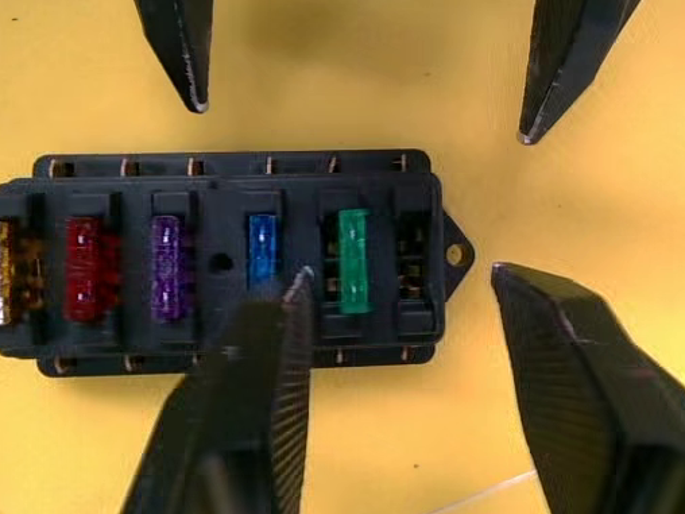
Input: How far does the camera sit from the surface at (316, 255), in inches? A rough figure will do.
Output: approx. 5 in
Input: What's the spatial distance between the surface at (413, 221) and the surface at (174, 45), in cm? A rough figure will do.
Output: approx. 6 cm
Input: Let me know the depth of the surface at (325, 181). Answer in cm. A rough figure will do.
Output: approx. 12 cm
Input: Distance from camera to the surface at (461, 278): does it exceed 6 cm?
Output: yep
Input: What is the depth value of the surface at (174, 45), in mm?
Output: approx. 94 mm
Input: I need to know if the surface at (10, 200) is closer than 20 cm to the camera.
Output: yep
